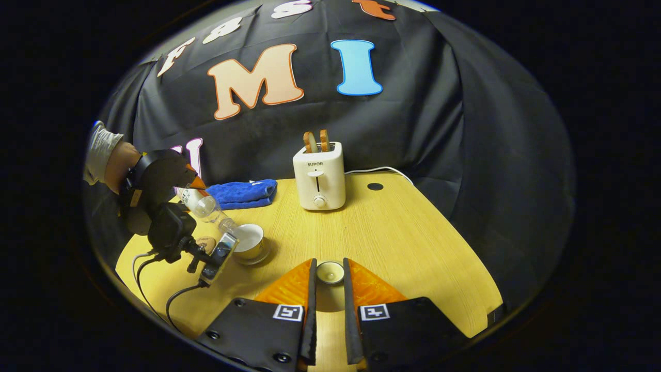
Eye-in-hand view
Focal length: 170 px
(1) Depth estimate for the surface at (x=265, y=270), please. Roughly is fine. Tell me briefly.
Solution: About 260 mm from the camera.
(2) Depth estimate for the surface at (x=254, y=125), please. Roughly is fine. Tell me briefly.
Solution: About 564 mm from the camera.
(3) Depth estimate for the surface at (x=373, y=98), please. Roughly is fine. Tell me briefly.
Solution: About 489 mm from the camera.
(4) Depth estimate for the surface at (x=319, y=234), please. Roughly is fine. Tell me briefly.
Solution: About 357 mm from the camera.
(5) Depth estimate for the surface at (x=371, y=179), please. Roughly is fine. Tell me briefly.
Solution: About 621 mm from the camera.
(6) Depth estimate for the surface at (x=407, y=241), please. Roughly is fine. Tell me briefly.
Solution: About 300 mm from the camera.
